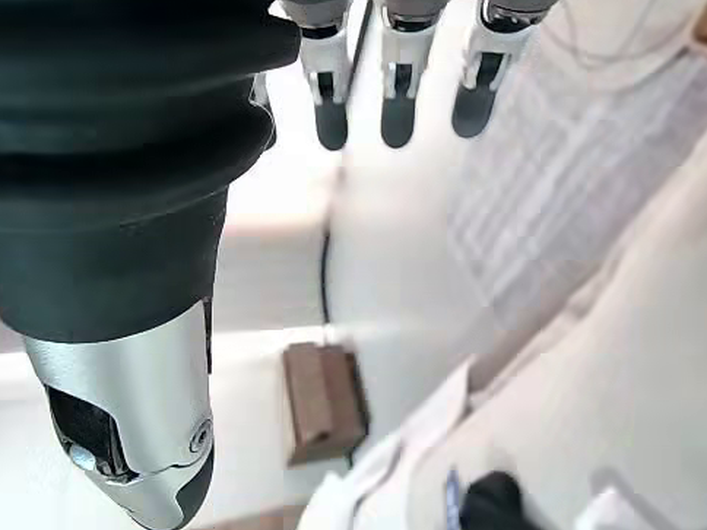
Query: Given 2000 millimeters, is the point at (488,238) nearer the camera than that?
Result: yes
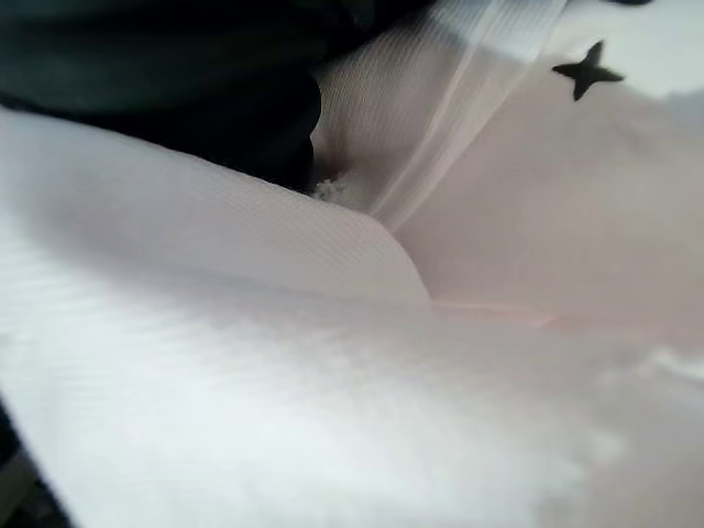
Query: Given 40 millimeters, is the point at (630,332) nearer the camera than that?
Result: no
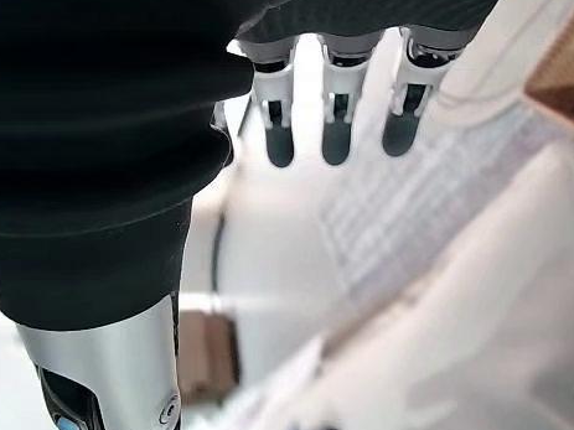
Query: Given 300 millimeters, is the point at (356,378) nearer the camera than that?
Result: no
